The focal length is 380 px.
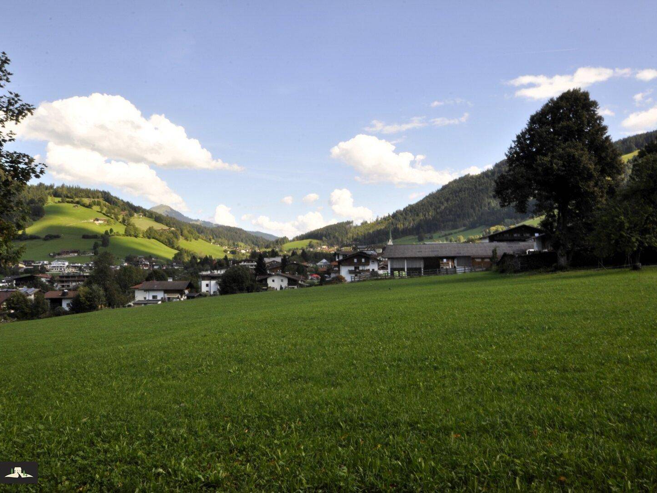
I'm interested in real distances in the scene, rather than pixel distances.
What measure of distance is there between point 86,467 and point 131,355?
9398 millimetres

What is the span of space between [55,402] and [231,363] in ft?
14.0

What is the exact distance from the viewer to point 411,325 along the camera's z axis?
14.7 m

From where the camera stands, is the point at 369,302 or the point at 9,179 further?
the point at 369,302

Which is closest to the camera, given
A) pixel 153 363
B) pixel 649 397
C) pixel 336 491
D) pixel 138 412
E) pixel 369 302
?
pixel 336 491

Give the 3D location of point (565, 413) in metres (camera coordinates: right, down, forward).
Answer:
(3.55, 2.52, 5.88)

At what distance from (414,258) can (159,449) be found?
2813 inches

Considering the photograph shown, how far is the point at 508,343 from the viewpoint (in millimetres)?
10489

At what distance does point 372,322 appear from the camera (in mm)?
16553

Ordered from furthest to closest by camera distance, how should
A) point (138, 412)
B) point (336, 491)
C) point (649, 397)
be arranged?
point (138, 412)
point (649, 397)
point (336, 491)

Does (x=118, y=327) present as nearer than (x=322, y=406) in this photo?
No

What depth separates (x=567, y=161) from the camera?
36536mm

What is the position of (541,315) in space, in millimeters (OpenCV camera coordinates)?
(7748, 2502, 14199)

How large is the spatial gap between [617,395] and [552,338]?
4379mm

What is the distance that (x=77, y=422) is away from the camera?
7.26 meters

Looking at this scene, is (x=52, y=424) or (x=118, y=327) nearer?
(x=52, y=424)

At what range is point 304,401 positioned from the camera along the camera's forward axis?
290 inches

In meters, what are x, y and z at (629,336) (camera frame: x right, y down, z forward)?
(7.61, 2.27, 9.94)

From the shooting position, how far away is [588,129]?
39.1 metres

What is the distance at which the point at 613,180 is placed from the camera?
39.3 metres

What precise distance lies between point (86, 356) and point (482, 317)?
51.4 feet

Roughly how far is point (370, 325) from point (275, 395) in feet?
27.2

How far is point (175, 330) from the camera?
21.9 meters
